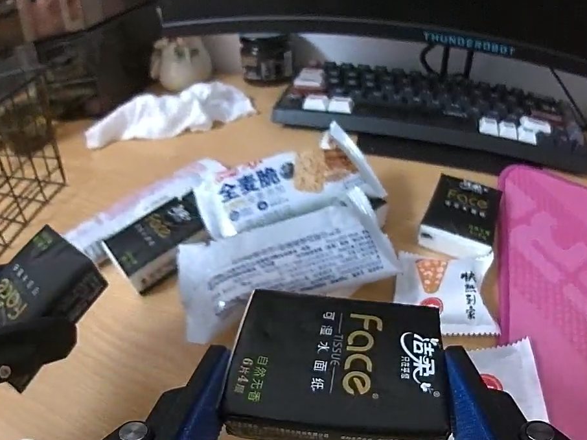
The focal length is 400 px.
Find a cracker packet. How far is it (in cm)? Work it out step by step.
Pixel: (449, 285)
Edge pixels: (394, 293), (481, 294)
Size in the image = sqrt((481 - 394)^2 + (294 - 293)^2) = 87 px
Real size: about 4.8 cm
Distance = focal length * real size / size in the image = 400 * 4.8 / 87 = 22.1 cm
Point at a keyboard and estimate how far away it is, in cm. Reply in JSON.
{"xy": [463, 113], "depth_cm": 33.4}
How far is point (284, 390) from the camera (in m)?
0.101
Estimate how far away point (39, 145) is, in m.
0.371
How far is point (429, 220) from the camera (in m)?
0.244
